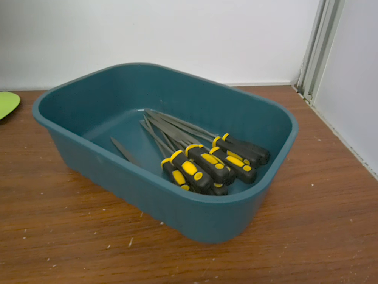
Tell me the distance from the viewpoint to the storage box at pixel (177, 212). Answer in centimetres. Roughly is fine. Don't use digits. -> twenty-one centimetres
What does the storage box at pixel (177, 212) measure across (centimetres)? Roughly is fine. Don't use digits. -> seventeen centimetres
